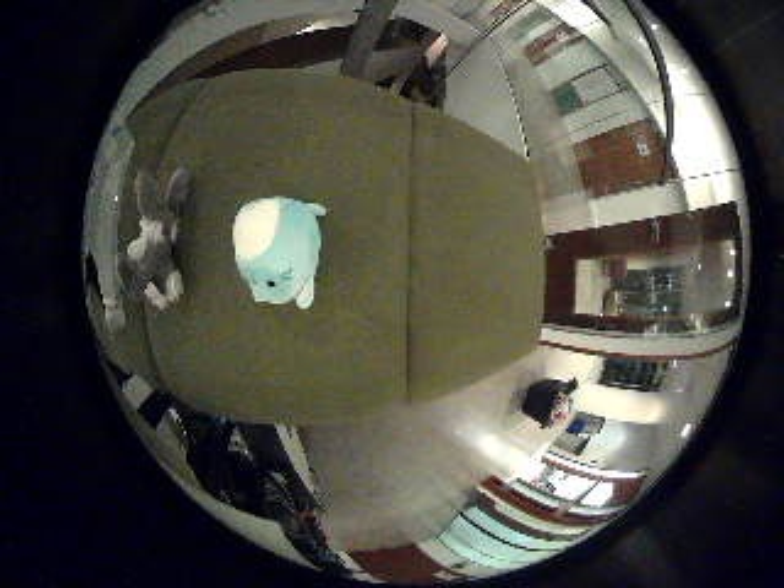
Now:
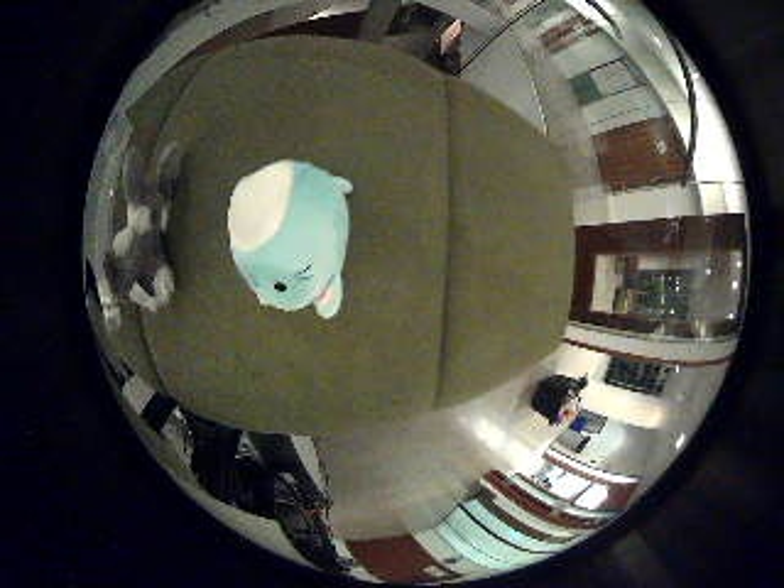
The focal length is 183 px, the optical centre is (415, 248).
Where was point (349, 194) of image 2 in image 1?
[322, 216]
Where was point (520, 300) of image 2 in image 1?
[485, 304]
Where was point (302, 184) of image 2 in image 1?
[286, 214]
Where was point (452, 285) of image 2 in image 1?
[414, 290]
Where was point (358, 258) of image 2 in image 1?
[332, 267]
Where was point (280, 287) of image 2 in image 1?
[269, 285]
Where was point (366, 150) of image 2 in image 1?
[338, 178]
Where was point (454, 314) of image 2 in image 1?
[418, 316]
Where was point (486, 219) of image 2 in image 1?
[446, 232]
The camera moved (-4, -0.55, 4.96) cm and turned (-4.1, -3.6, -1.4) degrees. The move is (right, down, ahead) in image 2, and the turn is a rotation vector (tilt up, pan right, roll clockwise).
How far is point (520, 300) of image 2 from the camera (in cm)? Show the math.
Match in image 1: (485, 304)
Lens distortion: too large to triangulate
Depth ≈ 36.5 cm
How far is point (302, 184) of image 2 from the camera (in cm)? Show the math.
Match in image 1: (286, 214)
Lens distortion: too large to triangulate
Depth ≈ 10.3 cm
